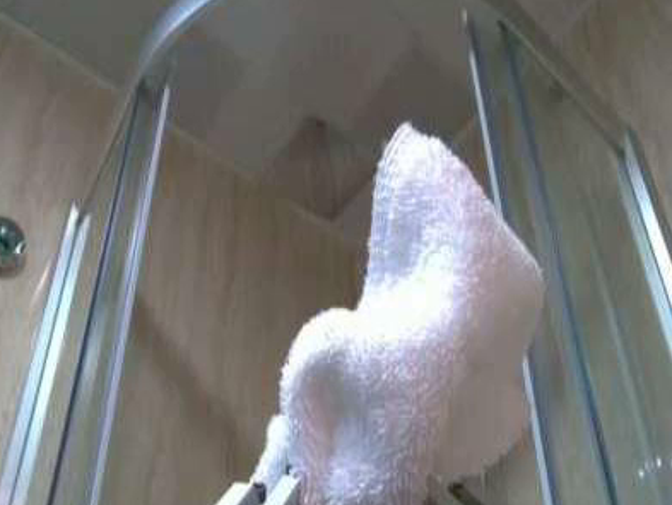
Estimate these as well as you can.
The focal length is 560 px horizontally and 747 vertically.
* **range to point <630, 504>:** 24.0 in
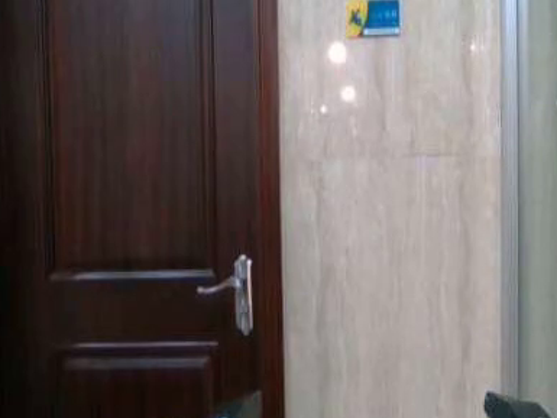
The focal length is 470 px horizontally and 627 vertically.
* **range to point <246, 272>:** 46.4 in
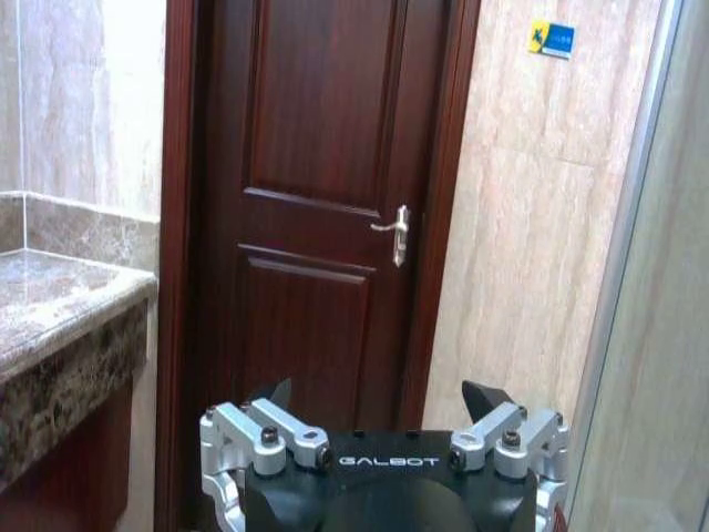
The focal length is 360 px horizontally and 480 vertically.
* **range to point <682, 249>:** 41.6 in
